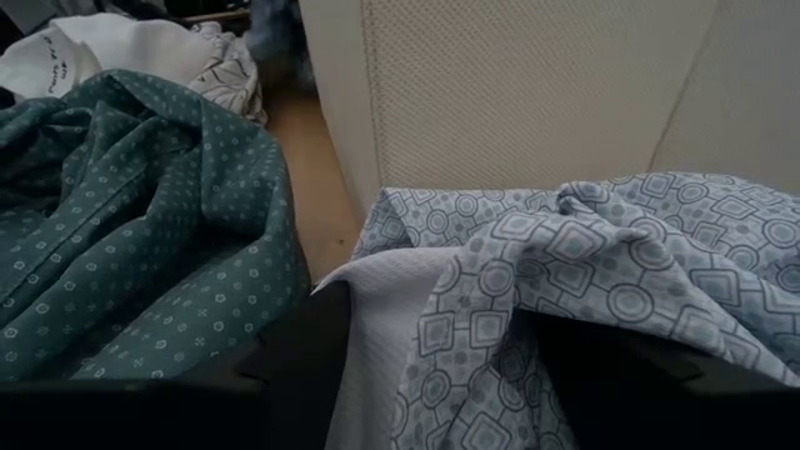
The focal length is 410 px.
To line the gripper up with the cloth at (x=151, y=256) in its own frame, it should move 0.126 metres left and 0.021 metres down.
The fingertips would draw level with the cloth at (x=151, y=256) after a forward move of 0.070 metres.
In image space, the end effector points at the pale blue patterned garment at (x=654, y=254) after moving up.
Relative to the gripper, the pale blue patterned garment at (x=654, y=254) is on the right.
